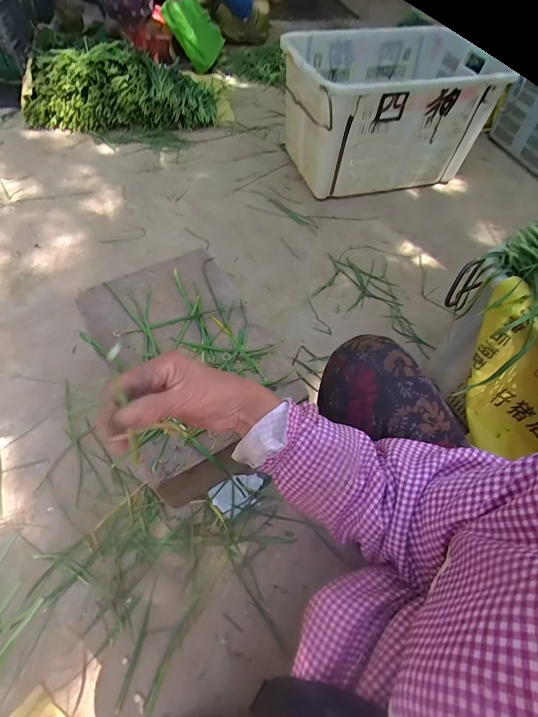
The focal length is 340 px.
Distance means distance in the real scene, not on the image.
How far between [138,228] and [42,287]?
346mm

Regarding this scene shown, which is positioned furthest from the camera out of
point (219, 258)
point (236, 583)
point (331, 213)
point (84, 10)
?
point (84, 10)

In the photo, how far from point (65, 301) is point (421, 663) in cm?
105.6

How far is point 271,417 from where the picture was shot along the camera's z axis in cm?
32.8

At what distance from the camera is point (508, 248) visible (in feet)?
1.909

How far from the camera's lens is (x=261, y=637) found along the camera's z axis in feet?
1.908

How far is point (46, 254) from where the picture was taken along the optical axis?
1037mm

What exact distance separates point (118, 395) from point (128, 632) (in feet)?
1.820

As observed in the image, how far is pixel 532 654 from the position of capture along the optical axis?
0.505ft

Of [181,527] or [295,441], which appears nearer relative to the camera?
[295,441]

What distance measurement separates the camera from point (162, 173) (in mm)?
1259

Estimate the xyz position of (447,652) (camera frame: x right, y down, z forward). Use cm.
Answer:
(9.9, 16.3, 19.0)

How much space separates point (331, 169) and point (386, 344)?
85.7 centimetres

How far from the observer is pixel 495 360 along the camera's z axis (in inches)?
23.04

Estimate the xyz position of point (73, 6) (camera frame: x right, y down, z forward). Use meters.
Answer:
(-0.963, -1.733, 1.685)

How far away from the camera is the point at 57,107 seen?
129.5 cm

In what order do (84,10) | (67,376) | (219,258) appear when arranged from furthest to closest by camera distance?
1. (84,10)
2. (219,258)
3. (67,376)

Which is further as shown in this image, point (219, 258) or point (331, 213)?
point (331, 213)

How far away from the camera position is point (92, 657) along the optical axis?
22.33 inches

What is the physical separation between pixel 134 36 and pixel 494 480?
83.72 inches

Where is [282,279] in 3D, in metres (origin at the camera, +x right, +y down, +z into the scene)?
(0.042, -0.244, 1.052)

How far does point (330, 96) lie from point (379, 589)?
989 millimetres

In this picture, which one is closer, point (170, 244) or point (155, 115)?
point (170, 244)
